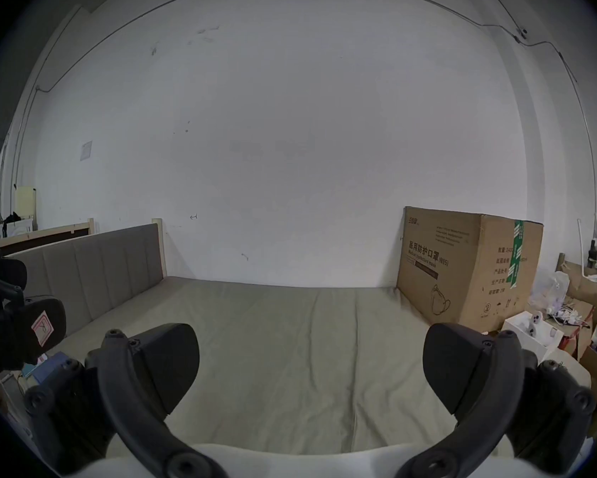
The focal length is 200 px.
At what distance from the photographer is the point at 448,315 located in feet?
2.03

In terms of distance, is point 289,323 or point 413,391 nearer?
point 413,391

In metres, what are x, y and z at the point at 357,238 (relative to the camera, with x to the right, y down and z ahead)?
(0.334, -0.001, 1.113)

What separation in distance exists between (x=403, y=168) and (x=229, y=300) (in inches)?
46.95

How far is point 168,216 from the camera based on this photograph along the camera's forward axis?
1.13 metres

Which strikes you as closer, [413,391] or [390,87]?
[413,391]

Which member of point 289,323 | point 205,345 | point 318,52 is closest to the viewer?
point 205,345

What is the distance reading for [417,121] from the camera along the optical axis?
0.94 meters

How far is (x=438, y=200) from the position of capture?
1036 millimetres

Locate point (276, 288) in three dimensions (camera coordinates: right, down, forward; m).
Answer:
(-0.125, 0.284, 1.128)

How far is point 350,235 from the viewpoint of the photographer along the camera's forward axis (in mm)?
1111

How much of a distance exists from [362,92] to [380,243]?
90.8 cm

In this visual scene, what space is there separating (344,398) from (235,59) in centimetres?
174.2

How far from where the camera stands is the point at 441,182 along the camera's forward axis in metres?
1.01

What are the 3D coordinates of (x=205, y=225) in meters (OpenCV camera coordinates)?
(-0.557, -0.075, 1.133)

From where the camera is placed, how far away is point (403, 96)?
915 millimetres

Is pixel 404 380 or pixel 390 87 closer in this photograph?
pixel 404 380

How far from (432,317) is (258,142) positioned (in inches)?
49.17

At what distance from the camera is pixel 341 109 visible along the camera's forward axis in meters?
0.97

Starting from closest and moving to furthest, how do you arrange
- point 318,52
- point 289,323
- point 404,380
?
point 404,380 → point 289,323 → point 318,52

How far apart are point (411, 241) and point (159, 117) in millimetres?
1793

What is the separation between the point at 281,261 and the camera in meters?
1.15

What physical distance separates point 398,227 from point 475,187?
0.68m
